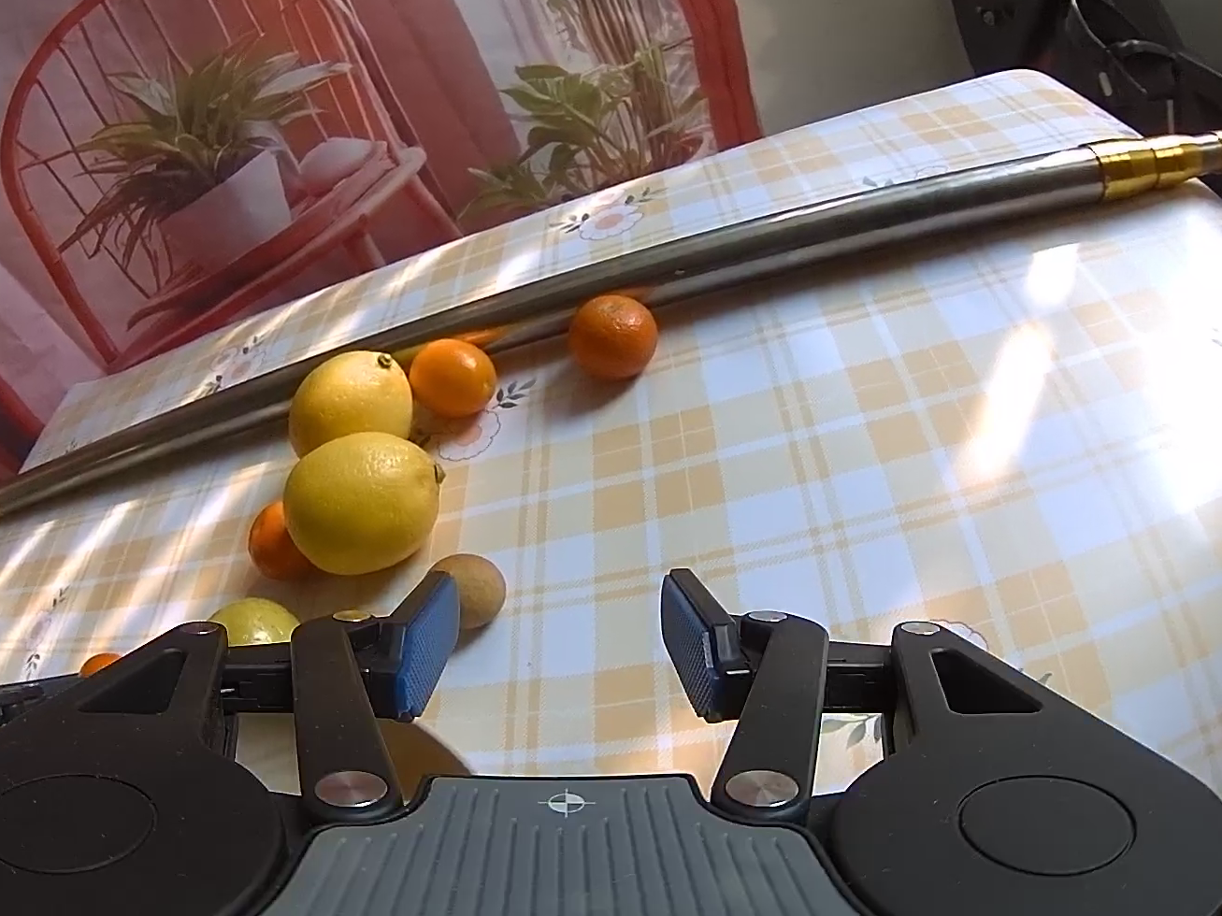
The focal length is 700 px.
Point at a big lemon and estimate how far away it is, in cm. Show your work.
Position in the image: (364, 494)
Opposite edges: (346, 435), (385, 567)
Span in pixels = sqrt((385 - 346)^2 + (567 - 435)^2) = 138 px
Real span ≈ 5.1 cm
Depth = focal length * real span / span in pixels = 700 * 5.1 / 138 = 25.9 cm
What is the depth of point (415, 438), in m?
0.323
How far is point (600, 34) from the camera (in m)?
0.761
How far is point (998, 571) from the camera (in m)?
0.179
